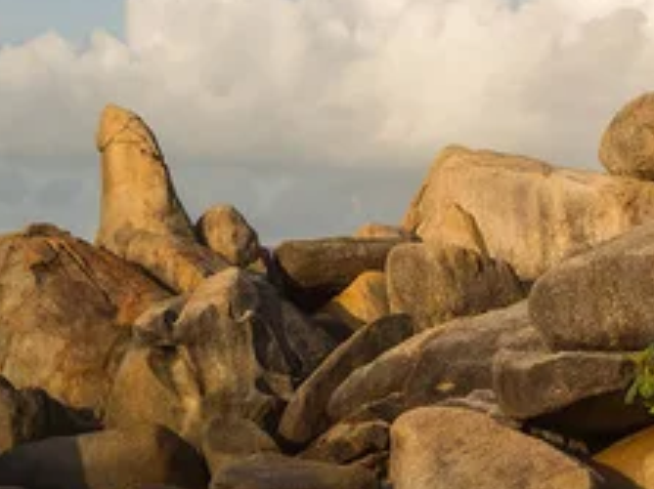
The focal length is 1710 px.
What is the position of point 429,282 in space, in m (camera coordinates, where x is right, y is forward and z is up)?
(1.98, 33.95, -0.73)

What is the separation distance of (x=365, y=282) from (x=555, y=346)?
54.6ft

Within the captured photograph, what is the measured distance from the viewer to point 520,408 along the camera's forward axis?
68.8 feet

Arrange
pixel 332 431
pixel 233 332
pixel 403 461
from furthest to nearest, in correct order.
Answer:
pixel 233 332 → pixel 332 431 → pixel 403 461

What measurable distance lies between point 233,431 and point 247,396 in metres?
2.82

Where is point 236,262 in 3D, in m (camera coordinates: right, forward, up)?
(-2.31, 43.43, -0.45)

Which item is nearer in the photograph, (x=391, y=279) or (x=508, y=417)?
(x=508, y=417)

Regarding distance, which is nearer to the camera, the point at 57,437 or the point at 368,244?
the point at 57,437

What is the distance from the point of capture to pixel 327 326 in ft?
119

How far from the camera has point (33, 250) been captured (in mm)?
38829

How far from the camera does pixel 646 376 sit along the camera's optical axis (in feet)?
24.6

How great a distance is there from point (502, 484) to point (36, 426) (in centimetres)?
1327

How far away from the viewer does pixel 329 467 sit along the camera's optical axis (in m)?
23.1

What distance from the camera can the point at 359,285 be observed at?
38.1 m

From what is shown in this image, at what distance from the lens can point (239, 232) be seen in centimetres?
4405

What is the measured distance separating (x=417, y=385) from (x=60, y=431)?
781 centimetres

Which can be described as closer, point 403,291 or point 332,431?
point 332,431

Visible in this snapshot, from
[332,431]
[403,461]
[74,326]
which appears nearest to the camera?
[403,461]

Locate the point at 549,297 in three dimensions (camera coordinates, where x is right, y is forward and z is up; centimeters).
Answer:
(268, 2126, -63)

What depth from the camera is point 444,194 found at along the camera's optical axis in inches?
1538

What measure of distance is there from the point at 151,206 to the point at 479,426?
84.4 ft

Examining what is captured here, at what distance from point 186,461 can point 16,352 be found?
1167 centimetres

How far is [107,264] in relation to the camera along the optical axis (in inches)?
1537
